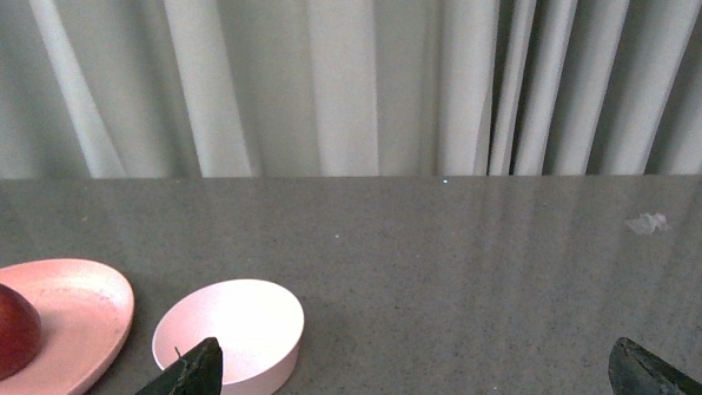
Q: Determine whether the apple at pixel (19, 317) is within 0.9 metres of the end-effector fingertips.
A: Yep.
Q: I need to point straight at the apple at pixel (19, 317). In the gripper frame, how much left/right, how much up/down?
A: Left 0.306 metres and down 0.175 metres.
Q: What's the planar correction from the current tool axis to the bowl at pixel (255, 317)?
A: Left 0.124 metres and down 0.209 metres.
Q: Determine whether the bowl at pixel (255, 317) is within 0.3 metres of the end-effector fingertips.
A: Nope.
